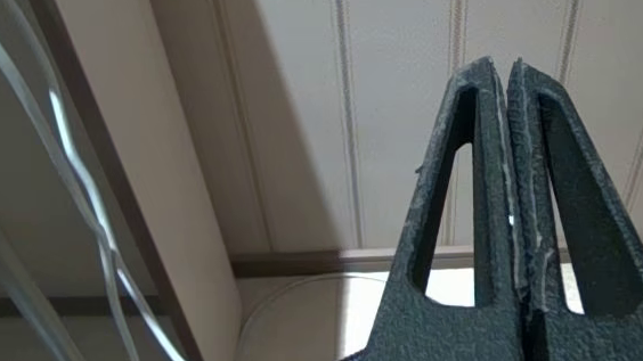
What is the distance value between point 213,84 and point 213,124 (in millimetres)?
68

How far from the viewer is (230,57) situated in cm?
86.2

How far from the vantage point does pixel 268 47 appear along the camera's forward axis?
84.6 cm

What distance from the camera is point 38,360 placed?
1.172m

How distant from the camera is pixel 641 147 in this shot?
941mm

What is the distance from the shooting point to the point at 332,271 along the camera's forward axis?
1.164 metres

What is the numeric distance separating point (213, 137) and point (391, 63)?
0.848ft

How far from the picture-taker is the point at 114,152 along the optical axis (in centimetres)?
66.3

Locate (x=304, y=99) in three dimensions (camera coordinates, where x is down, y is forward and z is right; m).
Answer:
(-0.101, 0.907, -0.016)

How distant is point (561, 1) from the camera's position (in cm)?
76.8

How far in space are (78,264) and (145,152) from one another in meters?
0.415

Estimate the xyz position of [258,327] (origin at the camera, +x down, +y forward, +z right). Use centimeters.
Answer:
(21.3, 112.5, -8.6)

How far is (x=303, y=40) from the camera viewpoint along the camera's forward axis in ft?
2.746

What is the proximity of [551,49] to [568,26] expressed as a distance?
0.036 metres

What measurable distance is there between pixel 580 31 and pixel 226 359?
64.9 cm

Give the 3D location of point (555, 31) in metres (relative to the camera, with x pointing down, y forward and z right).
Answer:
(-0.171, 0.800, 0.269)

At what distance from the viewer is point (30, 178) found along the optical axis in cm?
93.8

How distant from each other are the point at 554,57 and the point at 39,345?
34.04 inches
